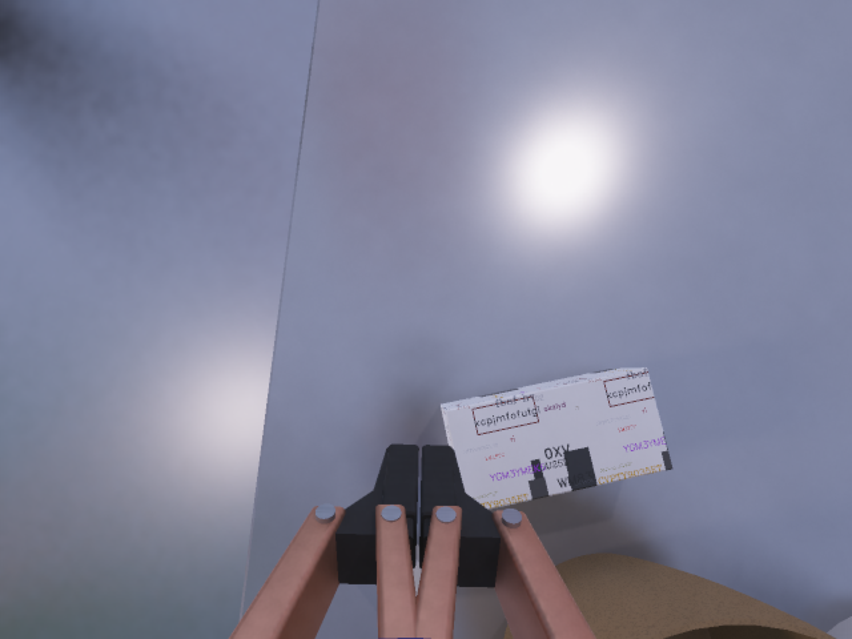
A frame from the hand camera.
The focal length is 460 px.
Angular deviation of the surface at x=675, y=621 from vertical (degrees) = 2 deg
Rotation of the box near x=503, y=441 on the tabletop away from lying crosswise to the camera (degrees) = 12 deg
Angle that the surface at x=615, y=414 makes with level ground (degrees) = 0 deg
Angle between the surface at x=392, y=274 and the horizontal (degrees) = 0 deg
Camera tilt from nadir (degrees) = 7 deg
